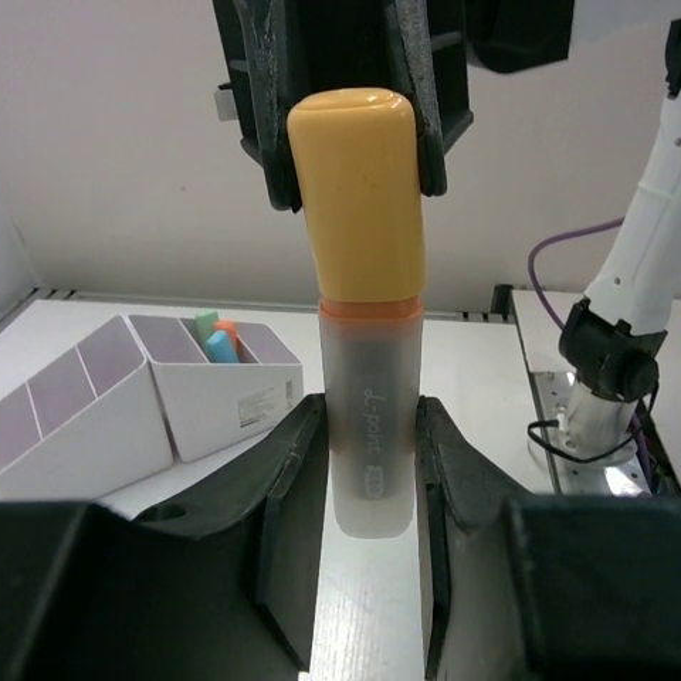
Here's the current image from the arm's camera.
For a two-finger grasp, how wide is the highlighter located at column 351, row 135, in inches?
roughly 0.9 in
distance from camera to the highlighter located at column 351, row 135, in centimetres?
roughly 9.8 cm
